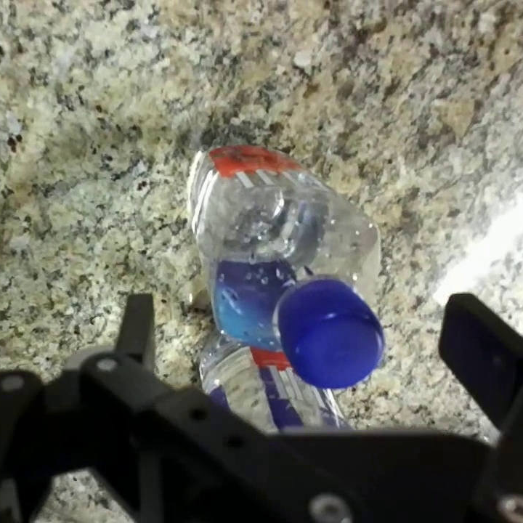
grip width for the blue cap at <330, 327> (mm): 29
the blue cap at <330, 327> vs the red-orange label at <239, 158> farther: red-orange label
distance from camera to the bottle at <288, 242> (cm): 21.2
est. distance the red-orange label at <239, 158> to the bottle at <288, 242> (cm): 6.5
